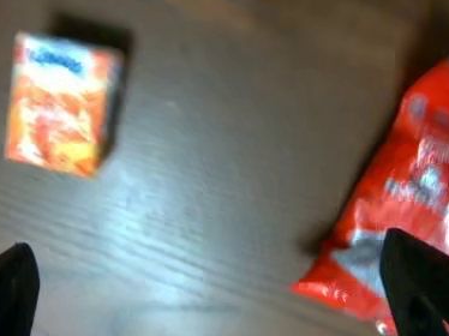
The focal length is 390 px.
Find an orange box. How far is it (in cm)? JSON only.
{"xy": [63, 103], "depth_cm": 20.9}
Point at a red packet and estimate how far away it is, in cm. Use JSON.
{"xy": [437, 190], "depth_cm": 19.7}
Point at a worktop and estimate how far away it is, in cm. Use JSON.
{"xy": [227, 119], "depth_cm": 23.3}
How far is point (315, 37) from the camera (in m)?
0.217
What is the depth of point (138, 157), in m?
0.244
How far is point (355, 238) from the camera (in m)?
0.223
